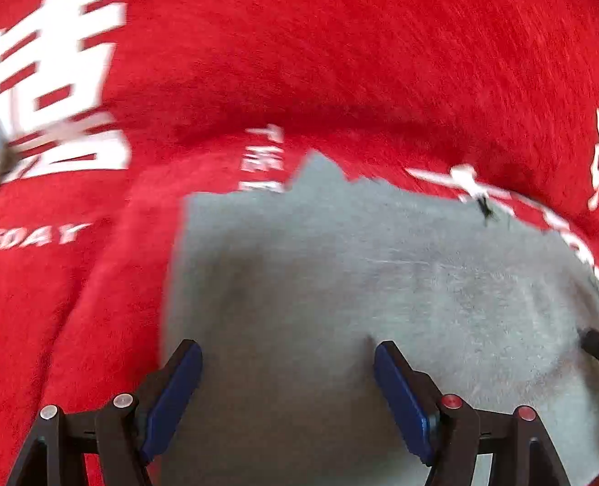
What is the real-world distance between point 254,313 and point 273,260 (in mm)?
33

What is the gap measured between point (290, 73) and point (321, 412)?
0.831 feet

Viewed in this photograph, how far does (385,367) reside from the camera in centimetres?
10.1

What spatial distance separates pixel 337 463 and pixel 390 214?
0.161 m

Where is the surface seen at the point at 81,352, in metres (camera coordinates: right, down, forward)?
(-0.114, 0.054, 0.106)

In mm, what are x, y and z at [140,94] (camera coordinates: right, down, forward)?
(-158, -157, 226)

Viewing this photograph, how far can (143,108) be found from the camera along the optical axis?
24.0cm

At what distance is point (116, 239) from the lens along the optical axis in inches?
6.54

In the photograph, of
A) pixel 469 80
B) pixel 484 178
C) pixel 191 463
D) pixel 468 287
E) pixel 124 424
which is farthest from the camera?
pixel 484 178

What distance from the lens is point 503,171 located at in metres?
0.287

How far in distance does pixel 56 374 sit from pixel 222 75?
0.864ft

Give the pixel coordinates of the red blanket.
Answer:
(285,60)

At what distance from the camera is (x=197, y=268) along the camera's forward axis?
145 mm

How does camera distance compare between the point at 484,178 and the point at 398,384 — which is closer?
the point at 398,384

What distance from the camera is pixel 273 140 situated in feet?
0.914

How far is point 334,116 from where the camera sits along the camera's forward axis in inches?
10.26

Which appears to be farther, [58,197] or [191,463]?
[58,197]

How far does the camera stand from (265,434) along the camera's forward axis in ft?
0.311
